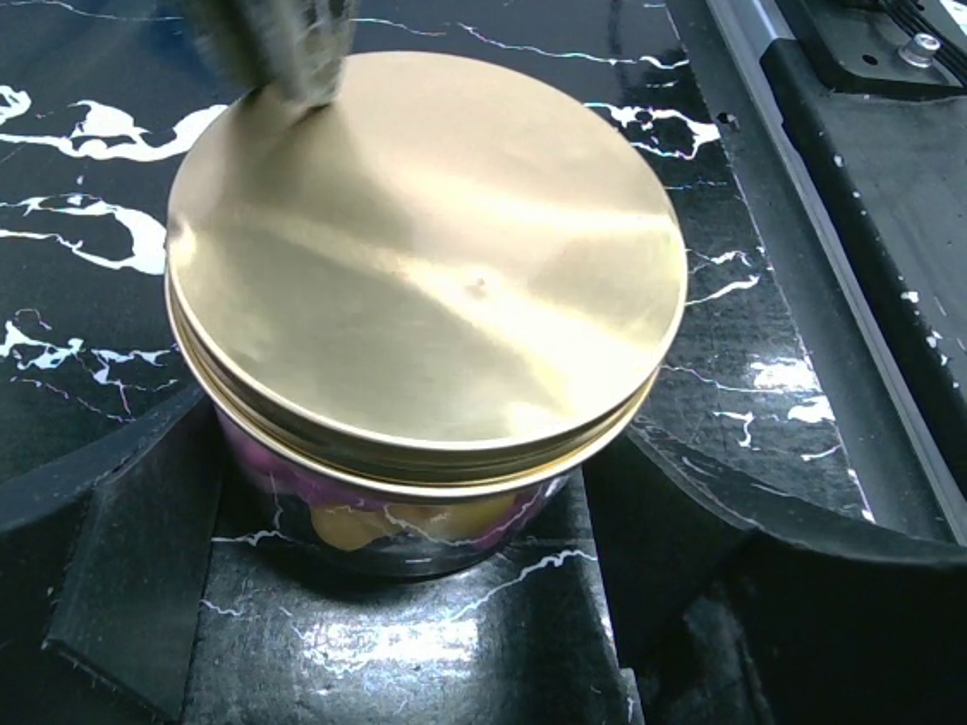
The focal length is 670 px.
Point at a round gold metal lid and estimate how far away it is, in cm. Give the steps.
Pixel: (435, 261)
Endpoints: (169, 252), (682, 252)
Span in pixels = 682 − 169 = 513 px
Real span ≈ 7.7 cm
Depth = focal length × real span / span in pixels = 670 × 7.7 / 513 = 10.1 cm
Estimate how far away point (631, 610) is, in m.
0.112
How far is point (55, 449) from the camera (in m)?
0.144
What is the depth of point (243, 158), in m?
0.106
